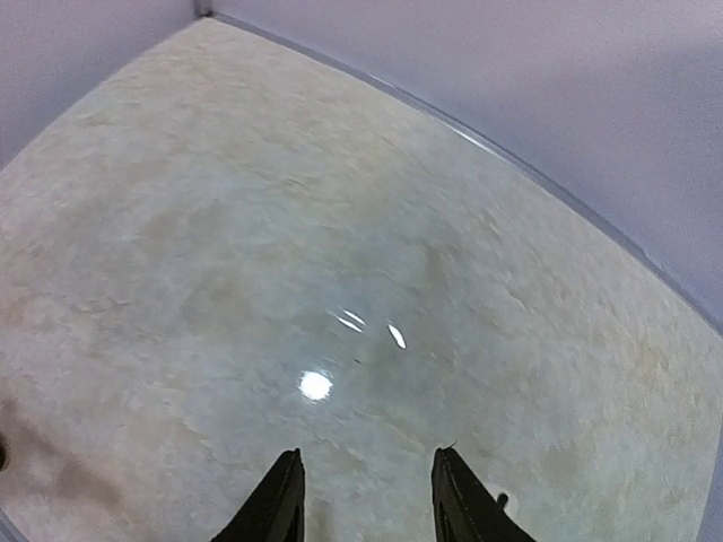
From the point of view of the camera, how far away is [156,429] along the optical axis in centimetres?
28.8

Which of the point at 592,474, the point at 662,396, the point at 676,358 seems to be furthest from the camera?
the point at 676,358

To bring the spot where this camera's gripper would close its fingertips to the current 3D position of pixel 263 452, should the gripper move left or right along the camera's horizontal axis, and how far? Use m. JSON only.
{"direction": "left", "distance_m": 0.087}

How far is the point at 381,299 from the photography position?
381 mm

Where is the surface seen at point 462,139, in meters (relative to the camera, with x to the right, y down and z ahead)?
(0.139, -0.181, 0.506)

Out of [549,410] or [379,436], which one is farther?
[549,410]

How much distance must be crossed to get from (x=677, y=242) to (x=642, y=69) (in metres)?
0.281

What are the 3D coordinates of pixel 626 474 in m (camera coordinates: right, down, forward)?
(0.313, 0.244, 0.338)

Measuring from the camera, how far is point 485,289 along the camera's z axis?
0.408 meters

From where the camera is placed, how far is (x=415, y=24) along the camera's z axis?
17.52 inches

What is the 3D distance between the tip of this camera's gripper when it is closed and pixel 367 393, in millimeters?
253

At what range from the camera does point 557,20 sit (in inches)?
13.52

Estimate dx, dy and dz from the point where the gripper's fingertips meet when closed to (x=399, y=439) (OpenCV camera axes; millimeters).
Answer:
(32, 101, 231)

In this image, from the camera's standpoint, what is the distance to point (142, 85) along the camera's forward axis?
45.6 cm

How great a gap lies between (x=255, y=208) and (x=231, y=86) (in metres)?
0.218

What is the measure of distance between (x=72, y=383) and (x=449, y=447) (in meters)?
0.364

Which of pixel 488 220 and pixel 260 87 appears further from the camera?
pixel 260 87

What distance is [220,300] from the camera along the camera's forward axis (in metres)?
0.350

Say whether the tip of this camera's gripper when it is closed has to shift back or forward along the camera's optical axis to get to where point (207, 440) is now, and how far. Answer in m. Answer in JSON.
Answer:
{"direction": "forward", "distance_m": 0.200}

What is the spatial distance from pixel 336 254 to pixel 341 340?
90 millimetres

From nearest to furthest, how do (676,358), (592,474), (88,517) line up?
(88,517)
(592,474)
(676,358)

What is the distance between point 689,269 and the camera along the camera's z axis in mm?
470

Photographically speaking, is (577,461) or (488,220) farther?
(488,220)

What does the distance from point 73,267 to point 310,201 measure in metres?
0.273

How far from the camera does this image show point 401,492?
30.3 centimetres

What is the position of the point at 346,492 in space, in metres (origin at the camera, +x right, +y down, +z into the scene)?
(-0.015, 0.194, 0.296)

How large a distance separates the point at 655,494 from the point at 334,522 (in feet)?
1.319
